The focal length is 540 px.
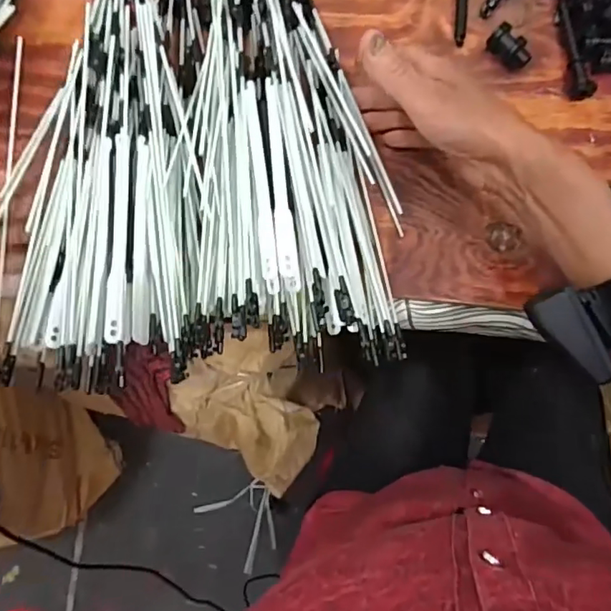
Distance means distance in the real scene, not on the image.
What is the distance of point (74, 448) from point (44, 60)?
33.51 inches

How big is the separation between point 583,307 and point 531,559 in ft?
0.519

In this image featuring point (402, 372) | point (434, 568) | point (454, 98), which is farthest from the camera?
point (402, 372)

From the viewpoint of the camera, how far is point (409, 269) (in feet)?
1.435

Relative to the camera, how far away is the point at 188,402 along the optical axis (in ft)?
3.044

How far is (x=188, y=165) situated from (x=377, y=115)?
0.546ft

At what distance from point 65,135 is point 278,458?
2.013 ft

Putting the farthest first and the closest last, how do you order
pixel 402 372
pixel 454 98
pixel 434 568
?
pixel 402 372
pixel 454 98
pixel 434 568

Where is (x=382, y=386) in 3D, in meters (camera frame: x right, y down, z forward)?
(0.096, 0.095, 0.627)

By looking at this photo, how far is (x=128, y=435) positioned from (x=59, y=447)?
0.149 metres

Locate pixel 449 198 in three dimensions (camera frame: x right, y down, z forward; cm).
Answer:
(12.5, -9.0, 44.7)

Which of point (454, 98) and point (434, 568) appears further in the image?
point (454, 98)

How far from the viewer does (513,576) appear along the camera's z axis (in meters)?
0.248

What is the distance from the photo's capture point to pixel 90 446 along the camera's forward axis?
3.818 ft

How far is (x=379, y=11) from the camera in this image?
480 millimetres

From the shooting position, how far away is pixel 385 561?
0.290 m

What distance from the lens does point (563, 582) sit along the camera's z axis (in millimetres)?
244

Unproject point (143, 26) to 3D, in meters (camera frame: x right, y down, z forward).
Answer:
(-0.114, -0.204, 0.403)

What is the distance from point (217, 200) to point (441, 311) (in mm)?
208

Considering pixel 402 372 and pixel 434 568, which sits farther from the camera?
pixel 402 372

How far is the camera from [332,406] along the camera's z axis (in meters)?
1.067

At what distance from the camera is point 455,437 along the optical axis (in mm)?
673
